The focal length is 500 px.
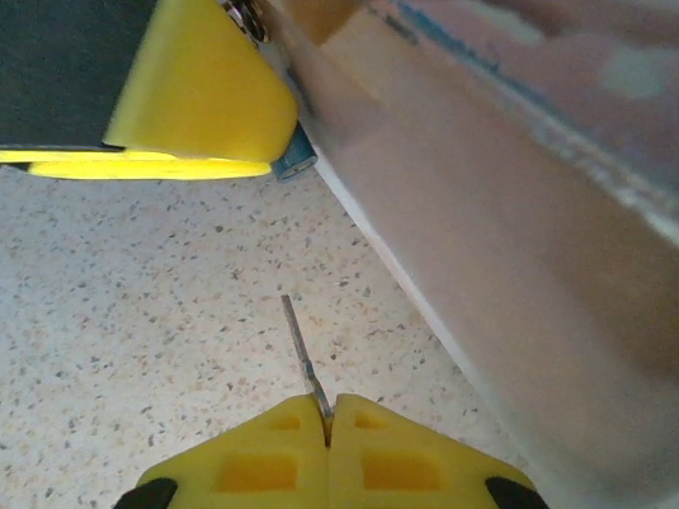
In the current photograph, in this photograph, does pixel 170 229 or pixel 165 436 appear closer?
pixel 165 436

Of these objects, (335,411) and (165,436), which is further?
(165,436)

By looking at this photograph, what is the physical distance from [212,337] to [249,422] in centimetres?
11.7

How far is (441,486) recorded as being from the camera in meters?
0.07

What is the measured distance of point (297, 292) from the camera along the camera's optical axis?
19.0 centimetres

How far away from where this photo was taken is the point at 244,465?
0.07 metres

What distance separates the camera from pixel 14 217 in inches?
9.96

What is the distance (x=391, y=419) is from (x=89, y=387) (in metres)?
0.16

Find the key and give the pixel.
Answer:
(305,362)

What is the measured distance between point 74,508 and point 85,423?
0.03 meters

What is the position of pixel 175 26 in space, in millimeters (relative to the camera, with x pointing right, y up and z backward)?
(-29, 41, -87)

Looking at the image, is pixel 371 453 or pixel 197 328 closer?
pixel 371 453

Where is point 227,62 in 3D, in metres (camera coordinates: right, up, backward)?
(-0.022, 0.038, -0.096)

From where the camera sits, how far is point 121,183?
0.24m

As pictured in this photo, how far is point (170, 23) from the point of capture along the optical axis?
86 mm

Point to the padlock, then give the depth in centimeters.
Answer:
[295,160], 11.6 centimeters

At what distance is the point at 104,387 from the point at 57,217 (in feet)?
0.32

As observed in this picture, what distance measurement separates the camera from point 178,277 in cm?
20.8

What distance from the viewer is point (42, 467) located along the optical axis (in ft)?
0.63
